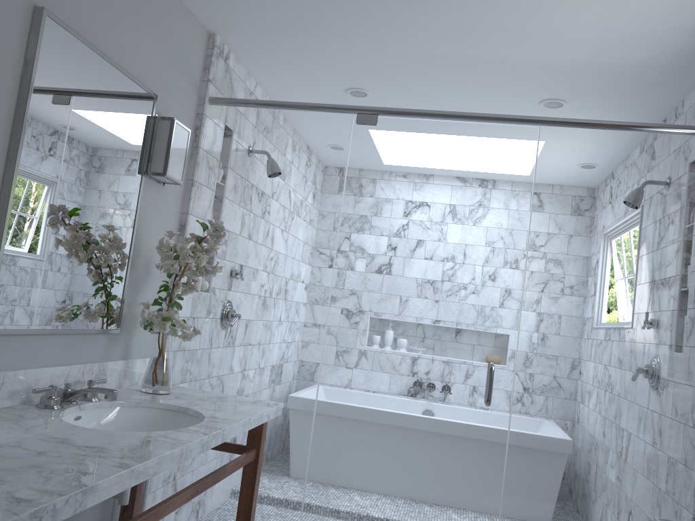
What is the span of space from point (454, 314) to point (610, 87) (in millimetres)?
4096

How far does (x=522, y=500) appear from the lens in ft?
17.4

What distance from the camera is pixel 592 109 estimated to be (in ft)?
10.7

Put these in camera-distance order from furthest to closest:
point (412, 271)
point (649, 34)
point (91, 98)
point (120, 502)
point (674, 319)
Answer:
point (412, 271), point (674, 319), point (649, 34), point (91, 98), point (120, 502)

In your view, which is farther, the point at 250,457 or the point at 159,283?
the point at 159,283

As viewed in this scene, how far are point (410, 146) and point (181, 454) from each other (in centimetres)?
668

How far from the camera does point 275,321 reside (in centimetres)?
643

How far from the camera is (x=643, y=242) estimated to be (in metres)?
6.07

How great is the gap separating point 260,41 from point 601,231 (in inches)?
211

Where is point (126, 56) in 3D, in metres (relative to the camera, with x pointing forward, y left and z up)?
(2.27, 0.83, 0.77)

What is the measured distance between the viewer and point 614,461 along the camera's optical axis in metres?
5.21

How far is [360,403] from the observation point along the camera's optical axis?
640cm

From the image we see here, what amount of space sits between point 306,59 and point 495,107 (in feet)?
3.63

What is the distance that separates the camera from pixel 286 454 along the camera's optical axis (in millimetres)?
6351

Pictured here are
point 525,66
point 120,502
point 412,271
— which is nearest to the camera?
point 120,502

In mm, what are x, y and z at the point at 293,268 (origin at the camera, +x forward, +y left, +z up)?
(6951, 623, -98)

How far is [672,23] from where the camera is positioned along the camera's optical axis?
2.31 meters

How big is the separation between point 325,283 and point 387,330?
0.99 meters

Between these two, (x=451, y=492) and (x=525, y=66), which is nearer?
(x=525, y=66)

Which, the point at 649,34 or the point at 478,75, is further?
the point at 478,75

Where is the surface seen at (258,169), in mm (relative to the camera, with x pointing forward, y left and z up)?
(6861, 1017, 1033)

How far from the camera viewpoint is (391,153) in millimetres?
7853

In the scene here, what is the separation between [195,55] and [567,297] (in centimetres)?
538
